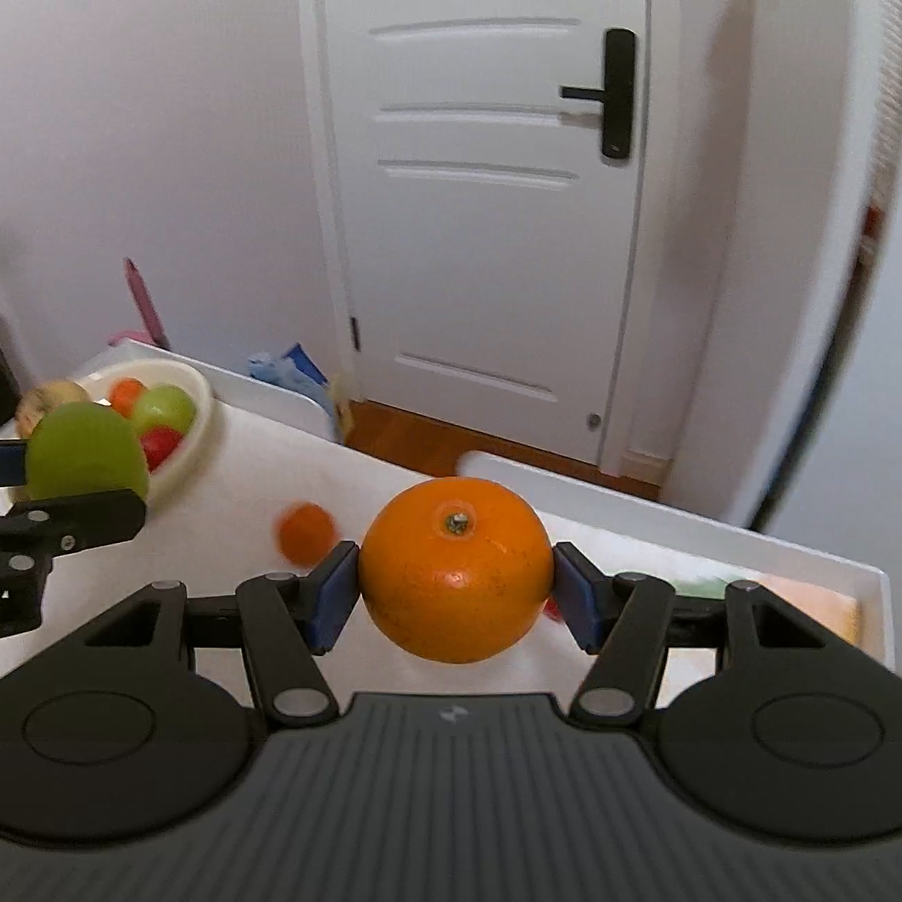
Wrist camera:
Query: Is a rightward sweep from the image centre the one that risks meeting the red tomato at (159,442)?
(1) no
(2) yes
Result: (1)
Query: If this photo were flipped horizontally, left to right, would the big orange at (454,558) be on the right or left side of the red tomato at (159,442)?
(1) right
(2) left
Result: (2)
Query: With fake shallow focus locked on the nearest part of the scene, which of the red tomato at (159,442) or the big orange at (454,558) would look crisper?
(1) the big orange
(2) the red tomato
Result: (1)
